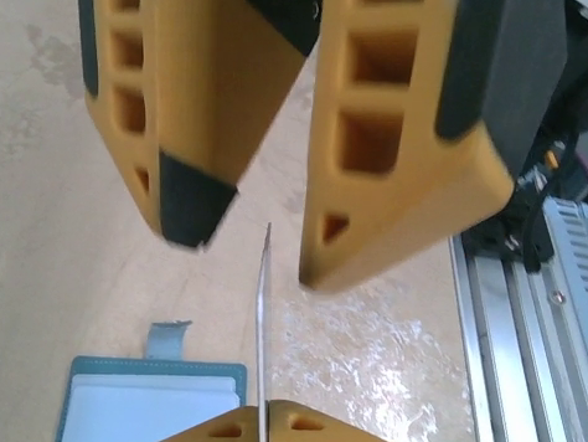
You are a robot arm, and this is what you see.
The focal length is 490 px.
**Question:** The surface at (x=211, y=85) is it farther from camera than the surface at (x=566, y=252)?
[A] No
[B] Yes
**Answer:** [A]

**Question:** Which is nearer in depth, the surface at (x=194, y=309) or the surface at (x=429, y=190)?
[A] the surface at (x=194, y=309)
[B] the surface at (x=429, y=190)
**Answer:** [B]

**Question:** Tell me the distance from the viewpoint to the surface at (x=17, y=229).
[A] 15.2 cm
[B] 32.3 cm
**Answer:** [B]

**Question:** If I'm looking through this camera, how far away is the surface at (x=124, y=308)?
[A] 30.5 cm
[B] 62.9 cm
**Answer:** [A]

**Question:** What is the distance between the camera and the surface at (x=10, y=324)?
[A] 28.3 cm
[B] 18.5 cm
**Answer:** [A]

